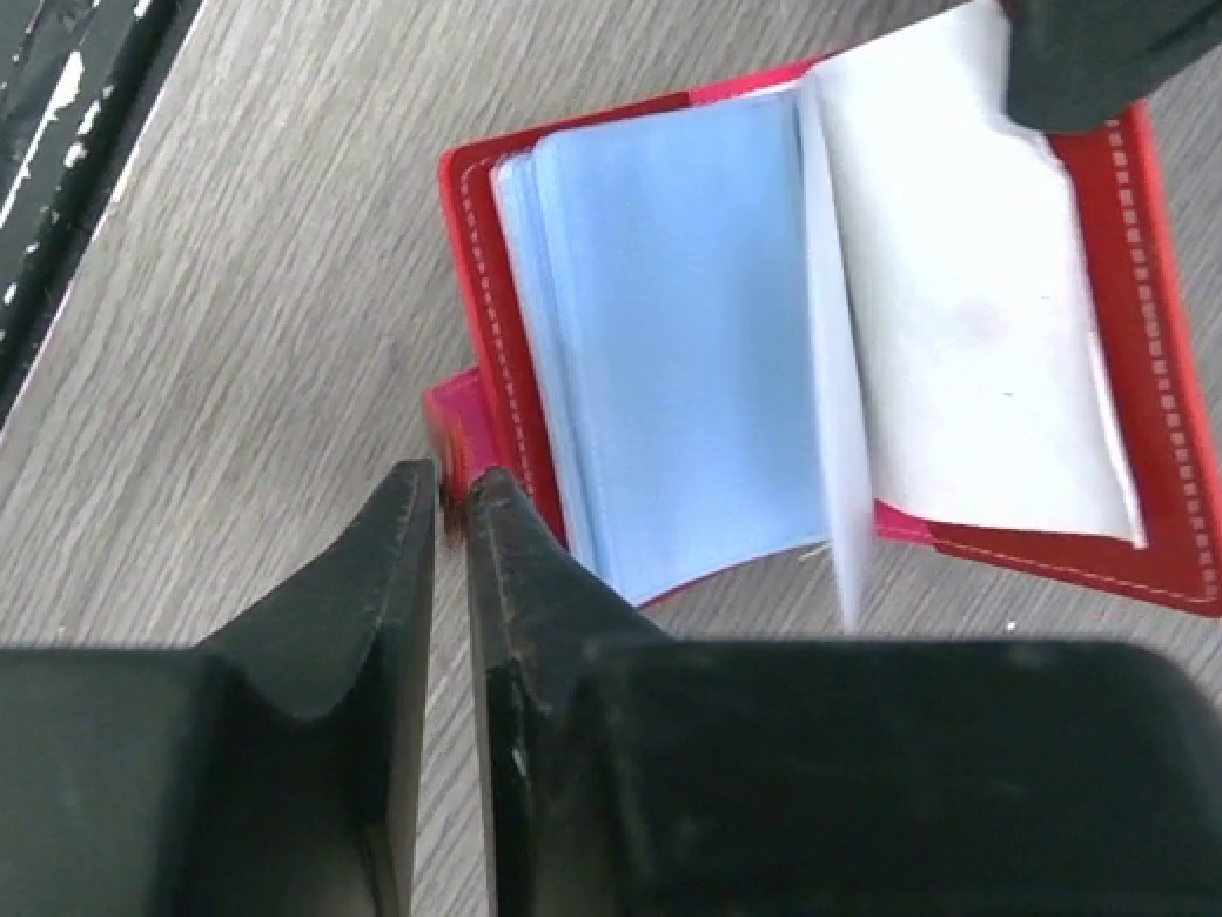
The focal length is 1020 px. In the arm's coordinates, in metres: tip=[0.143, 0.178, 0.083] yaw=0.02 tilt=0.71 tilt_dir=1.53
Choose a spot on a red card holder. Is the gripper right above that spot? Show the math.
Red card holder: pixel (1178, 565)
Going straight down, the gripper lands at: (432, 391)
Gap right in the picture ~ 0.117 m
Gap up in the picture ~ -0.016 m
Picture right, in the arm's axes = (cos(yaw), sin(yaw)) = (cos(0.02), sin(0.02)) = (1.000, 0.020)
Picture up, in the arm's axes = (-sin(yaw), cos(yaw)) = (-0.020, 1.000)
Move = gap right * picture right + gap up * picture up = 0.117 * (1.000, 0.020) + (-0.016) * (-0.020, 1.000) = (0.117, -0.014) m
New position = tip + move = (0.143, 0.178) + (0.117, -0.014) = (0.260, 0.164) m
Distance to move = sqrt(0.117**2 + (-0.014)**2) = 0.118 m
Lined up (within 0.02 m)? 0.118 >= 0.02, so no
